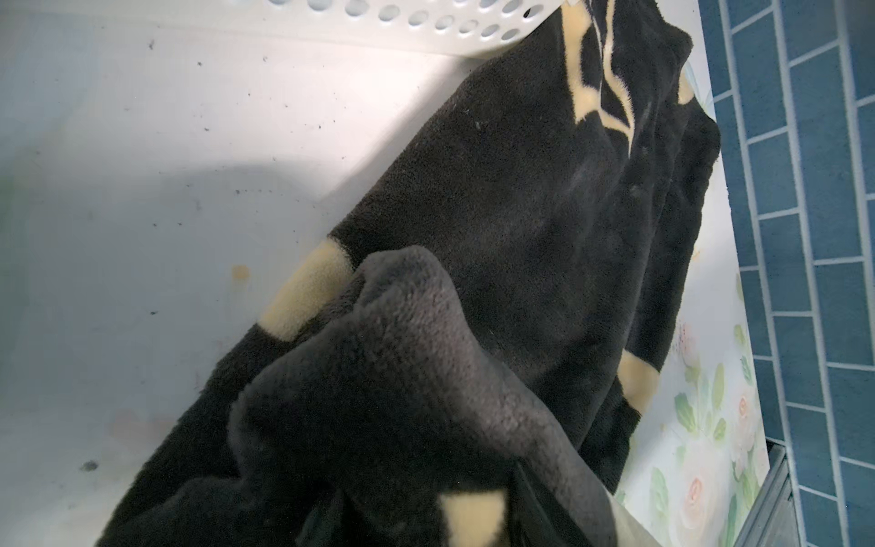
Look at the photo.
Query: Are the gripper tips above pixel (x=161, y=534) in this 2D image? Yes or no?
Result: Yes.
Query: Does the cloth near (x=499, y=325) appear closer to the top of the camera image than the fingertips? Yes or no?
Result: Yes.
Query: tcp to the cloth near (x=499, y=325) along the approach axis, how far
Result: 64 mm from the fingertips.
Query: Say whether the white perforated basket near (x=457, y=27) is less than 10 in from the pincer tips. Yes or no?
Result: yes
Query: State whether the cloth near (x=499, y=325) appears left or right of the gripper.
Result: From what I can see, right.
